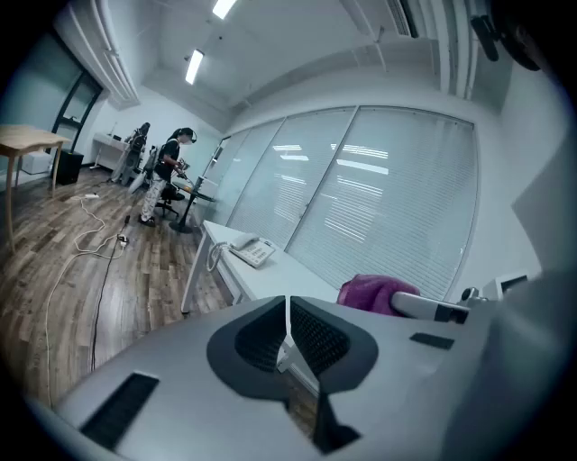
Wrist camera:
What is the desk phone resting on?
The desk phone is on a white table beside the windows with blinds.

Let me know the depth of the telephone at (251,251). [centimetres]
Approx. 60.4 cm

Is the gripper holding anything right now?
No, nothing can be seen held between the gripper's dark fingers.

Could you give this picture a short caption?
Fisheye robot view of an office with wooden-look flooring

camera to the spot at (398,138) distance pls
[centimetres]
Approx. 76.9 cm

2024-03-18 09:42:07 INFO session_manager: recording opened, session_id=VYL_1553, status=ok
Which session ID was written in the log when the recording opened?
The session ID in the log is VYL_1553.

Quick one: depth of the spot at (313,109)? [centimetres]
Approx. 139.6 cm

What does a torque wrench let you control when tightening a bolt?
How much turning force is applied

